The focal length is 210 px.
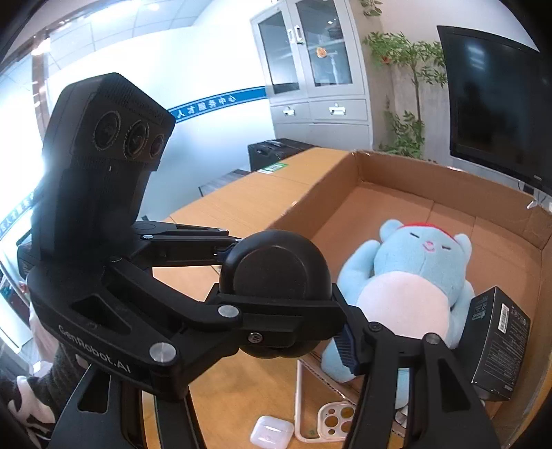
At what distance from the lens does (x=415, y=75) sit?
737 millimetres

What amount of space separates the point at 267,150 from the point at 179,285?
101.3 cm

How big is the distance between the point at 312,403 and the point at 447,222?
0.34m

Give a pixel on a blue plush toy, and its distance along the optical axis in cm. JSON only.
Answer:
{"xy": [414, 269], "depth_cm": 16.9}

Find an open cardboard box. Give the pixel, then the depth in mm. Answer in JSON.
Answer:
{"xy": [449, 176], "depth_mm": 263}

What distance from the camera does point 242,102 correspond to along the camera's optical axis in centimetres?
134.2

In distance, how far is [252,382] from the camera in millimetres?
222

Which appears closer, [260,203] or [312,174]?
[260,203]

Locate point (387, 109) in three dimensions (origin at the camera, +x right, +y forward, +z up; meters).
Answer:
(0.683, 0.993, 0.704)

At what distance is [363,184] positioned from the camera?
418 millimetres

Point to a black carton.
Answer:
(500, 342)

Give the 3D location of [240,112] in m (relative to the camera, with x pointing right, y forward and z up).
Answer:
(-0.244, 1.374, 0.838)

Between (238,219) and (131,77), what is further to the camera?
(131,77)

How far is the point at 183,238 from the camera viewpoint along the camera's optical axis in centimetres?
11.9

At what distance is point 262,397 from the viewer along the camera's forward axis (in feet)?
0.67

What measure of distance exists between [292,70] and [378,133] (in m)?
0.69

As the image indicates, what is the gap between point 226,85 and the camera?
1216mm

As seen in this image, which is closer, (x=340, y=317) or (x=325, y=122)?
(x=340, y=317)

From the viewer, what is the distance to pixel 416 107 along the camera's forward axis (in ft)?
3.05

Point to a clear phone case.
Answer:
(331, 421)

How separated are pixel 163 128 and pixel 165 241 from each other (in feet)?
0.22
